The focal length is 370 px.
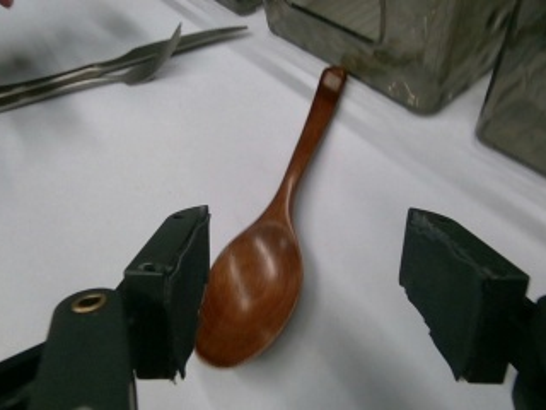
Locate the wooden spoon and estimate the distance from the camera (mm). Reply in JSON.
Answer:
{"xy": [261, 275], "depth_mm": 153}

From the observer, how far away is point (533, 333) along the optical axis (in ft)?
0.207

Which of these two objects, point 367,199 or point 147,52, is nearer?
point 367,199

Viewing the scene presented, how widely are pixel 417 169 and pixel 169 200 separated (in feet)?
0.429

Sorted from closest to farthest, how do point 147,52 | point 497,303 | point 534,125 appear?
1. point 497,303
2. point 534,125
3. point 147,52

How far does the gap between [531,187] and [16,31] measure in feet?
1.519

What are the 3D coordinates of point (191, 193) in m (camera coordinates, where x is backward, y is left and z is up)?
(-0.204, 0.045, 0.006)

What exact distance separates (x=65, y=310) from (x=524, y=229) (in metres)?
0.168

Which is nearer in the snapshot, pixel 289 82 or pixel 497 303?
pixel 497 303

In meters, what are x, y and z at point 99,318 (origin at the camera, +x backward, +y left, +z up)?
(-0.062, 0.029, -0.019)

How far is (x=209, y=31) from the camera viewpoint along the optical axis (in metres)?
0.284

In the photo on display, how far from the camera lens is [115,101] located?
27.0 cm

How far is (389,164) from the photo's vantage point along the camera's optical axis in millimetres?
188

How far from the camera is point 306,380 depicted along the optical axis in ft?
0.459

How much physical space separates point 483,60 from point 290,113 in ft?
0.350

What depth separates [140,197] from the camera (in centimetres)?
21.1

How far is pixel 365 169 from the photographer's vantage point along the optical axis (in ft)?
0.619

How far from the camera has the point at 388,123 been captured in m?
0.203
